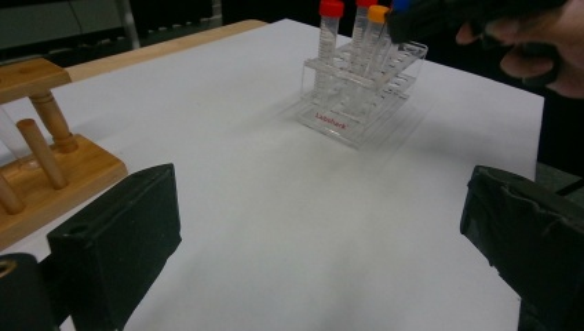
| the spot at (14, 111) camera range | 31.2cm. |
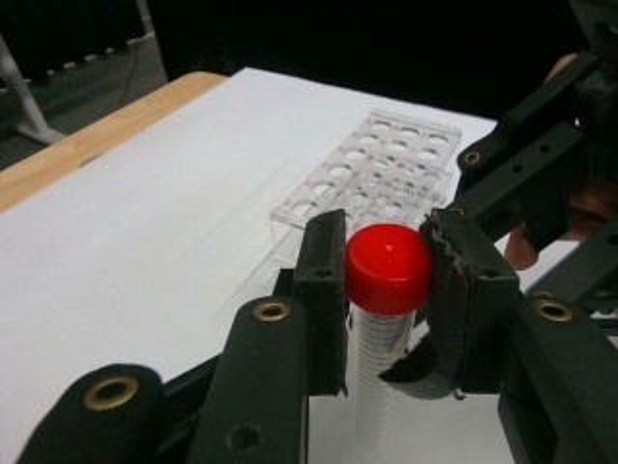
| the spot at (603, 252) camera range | 10.1cm. |
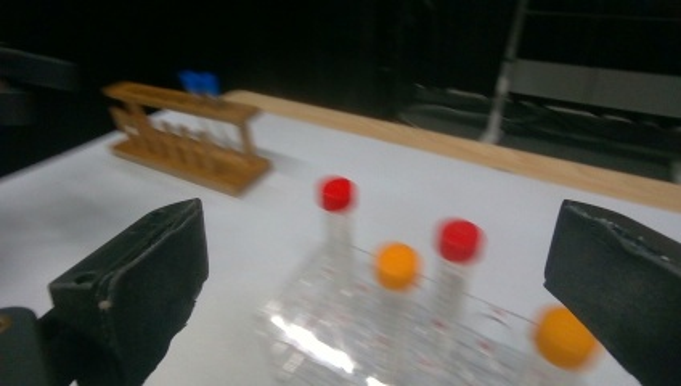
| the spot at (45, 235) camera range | 36.4cm. |
